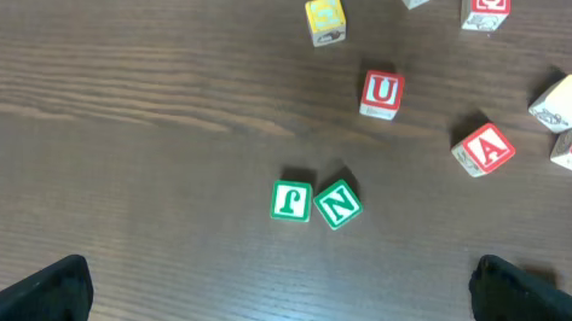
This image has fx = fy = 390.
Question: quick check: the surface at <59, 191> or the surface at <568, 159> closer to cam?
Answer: The surface at <568, 159>

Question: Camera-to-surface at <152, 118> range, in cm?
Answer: About 37.5 centimetres

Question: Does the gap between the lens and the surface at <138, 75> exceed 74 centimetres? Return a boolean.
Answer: False

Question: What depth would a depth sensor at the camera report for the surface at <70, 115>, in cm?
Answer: About 38.7 centimetres

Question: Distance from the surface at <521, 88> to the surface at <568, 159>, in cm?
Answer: About 7.1 centimetres

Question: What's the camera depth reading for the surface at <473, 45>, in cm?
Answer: About 34.8 centimetres

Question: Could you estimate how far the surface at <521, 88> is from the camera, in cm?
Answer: About 33.7 centimetres

